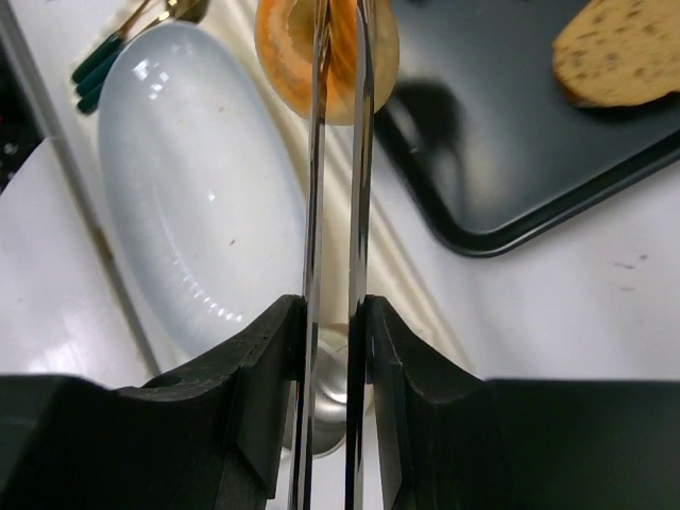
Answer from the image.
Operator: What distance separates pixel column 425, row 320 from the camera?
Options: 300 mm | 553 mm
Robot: 300 mm
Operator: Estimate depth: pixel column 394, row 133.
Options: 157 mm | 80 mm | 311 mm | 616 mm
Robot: 311 mm
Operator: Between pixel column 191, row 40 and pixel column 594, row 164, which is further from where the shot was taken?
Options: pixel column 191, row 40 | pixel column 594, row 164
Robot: pixel column 191, row 40
